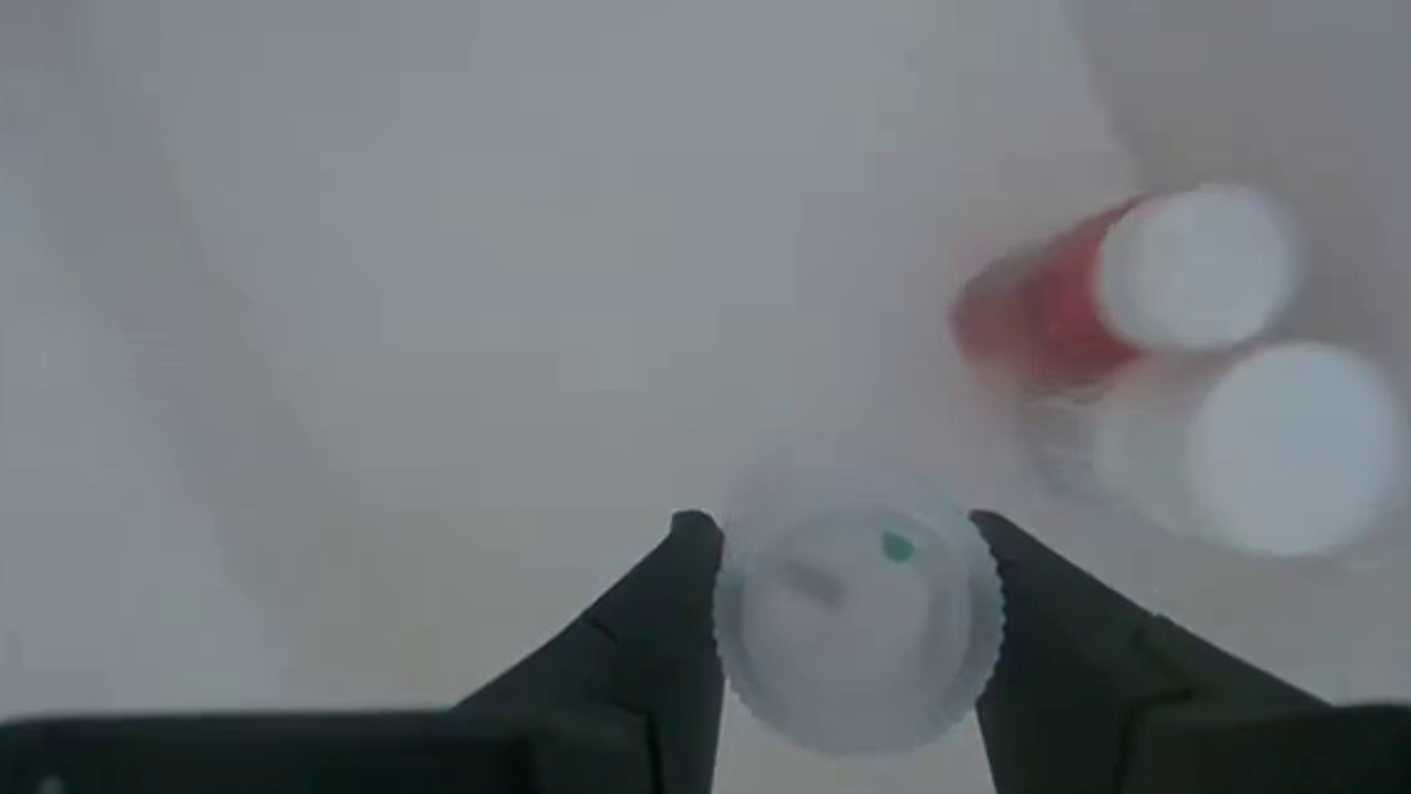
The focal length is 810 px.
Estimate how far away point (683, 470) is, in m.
0.248
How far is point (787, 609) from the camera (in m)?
0.083
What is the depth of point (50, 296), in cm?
23.9
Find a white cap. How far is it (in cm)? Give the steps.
Position in the image: (1198, 256)
Edge pixels: (1177, 193), (1216, 348)
Size in pixels = √((1216 − 1177)² + (348 − 193)²) = 160 px
True size ≈ 3.1 cm
Distance = focal length × true size / size in pixels = 810 × 3.1 / 160 = 15.7 cm
